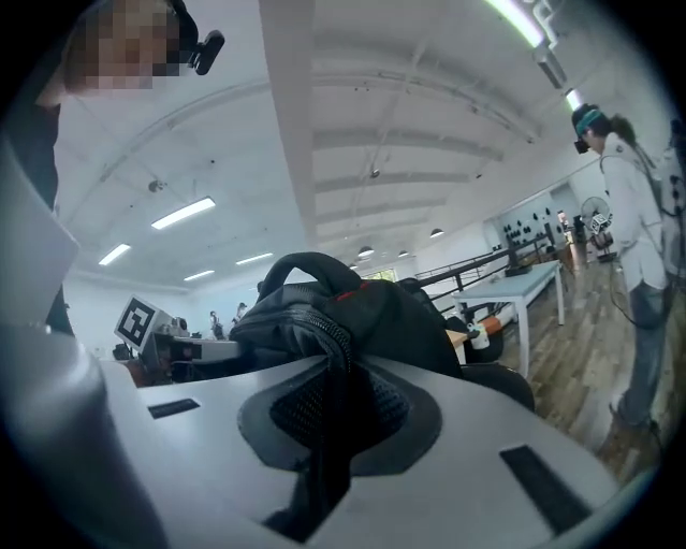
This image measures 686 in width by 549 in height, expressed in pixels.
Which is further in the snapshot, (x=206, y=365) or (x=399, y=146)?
(x=399, y=146)

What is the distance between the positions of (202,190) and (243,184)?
0.842m

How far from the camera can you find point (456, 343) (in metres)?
0.645

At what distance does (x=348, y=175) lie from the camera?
3.565 meters

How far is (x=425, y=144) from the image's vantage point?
2662 millimetres

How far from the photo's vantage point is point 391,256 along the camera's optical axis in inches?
290.00

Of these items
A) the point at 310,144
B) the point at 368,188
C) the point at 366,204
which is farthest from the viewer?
the point at 366,204

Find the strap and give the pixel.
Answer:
(327,431)

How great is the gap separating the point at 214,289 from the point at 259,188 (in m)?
4.333

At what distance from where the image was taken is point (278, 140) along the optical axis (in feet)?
6.934

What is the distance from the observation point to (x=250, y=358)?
0.191m

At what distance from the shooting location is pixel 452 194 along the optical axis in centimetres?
540.5

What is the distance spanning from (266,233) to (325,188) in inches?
107.25

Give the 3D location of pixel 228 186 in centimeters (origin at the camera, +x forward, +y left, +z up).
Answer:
(263.8, 230.4, 177.1)

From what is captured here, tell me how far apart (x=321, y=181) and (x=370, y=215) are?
8.188ft

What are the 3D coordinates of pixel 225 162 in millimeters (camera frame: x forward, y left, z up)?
(2106, 2002, 1915)

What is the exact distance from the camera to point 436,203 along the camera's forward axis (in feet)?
18.959

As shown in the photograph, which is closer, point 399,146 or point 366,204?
point 399,146

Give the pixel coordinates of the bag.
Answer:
(349, 306)
